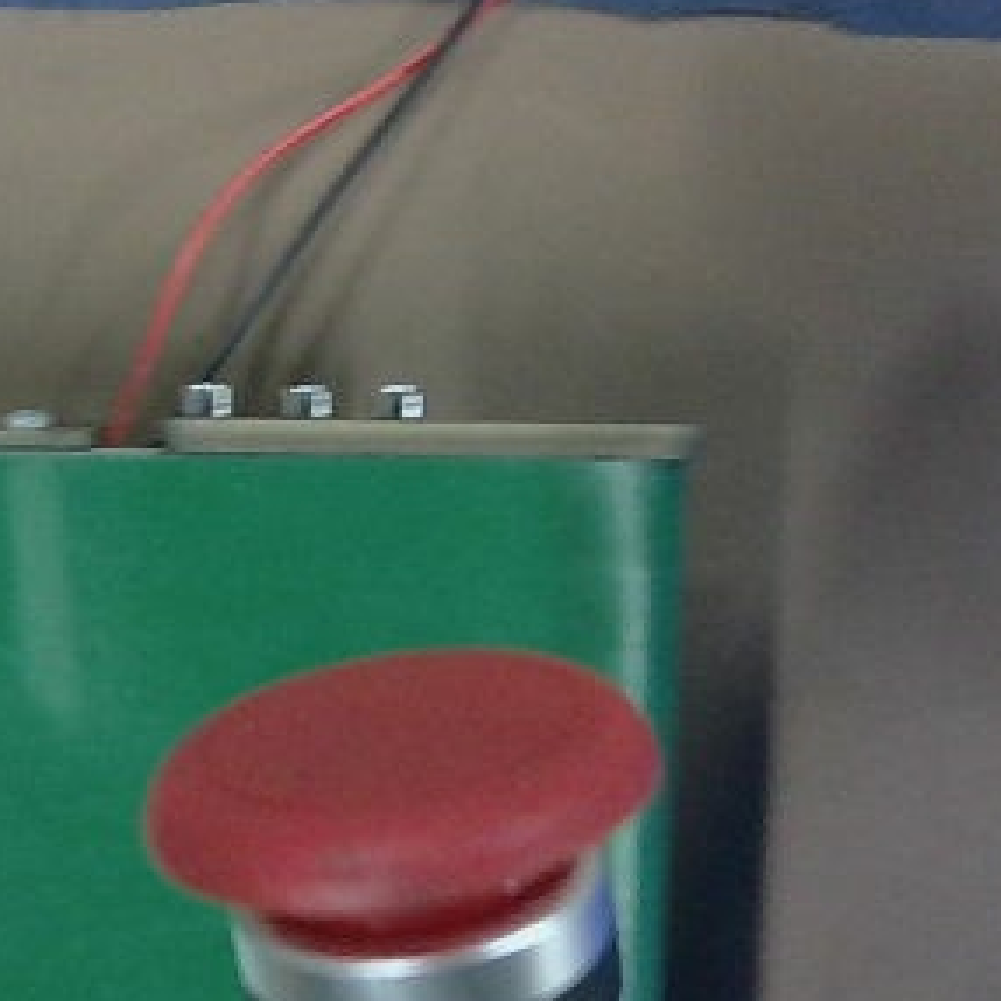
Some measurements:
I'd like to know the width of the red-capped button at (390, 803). 0.042 m
